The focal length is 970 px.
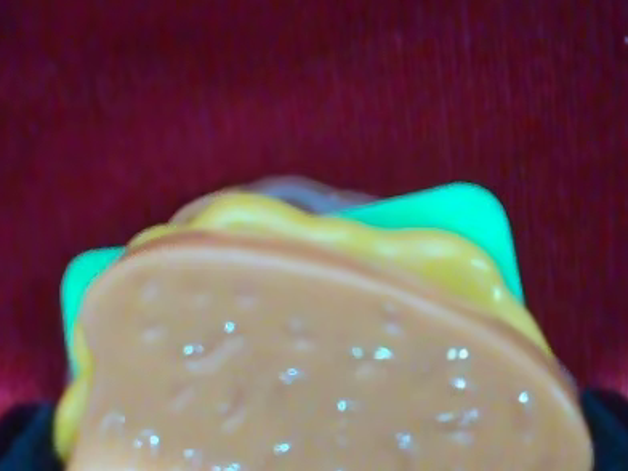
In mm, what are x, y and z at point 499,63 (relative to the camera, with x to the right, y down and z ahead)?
(22, -20, 116)

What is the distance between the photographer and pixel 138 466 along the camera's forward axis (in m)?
0.09

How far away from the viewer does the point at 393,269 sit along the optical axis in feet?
0.32

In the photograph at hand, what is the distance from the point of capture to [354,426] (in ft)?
0.30

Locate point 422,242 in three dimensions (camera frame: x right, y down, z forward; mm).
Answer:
(11, 1, 100)

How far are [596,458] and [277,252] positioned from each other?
0.125ft

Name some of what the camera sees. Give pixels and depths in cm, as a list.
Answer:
- toy sandwich (311,393): 9.1 cm

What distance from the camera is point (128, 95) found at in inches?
4.47

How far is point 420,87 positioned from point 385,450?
0.05m

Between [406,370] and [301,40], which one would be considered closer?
[406,370]

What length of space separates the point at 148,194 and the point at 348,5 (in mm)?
33

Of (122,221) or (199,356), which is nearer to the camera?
(199,356)

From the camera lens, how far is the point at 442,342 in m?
0.09

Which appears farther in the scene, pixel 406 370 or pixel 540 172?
pixel 540 172

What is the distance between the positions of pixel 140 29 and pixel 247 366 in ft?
0.14

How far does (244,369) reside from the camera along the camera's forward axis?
9.2 cm

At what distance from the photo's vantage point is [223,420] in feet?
0.30

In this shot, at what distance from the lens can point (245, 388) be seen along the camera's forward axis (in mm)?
91
